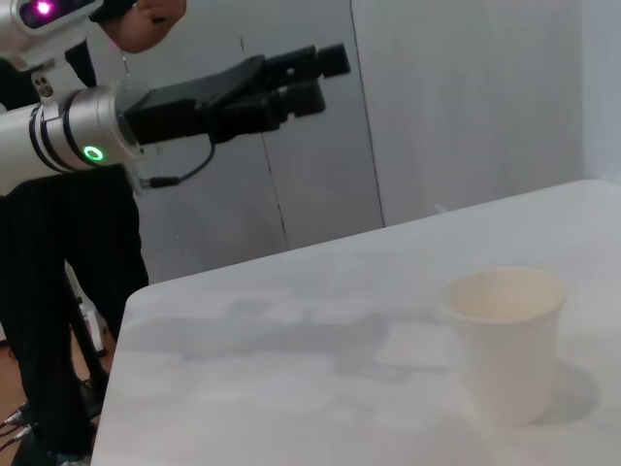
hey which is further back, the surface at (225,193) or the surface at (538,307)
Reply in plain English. It would be the surface at (225,193).
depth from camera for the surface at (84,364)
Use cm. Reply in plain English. The surface at (84,364) sits about 174.6 centimetres away.
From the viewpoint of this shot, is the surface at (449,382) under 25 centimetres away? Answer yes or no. No.
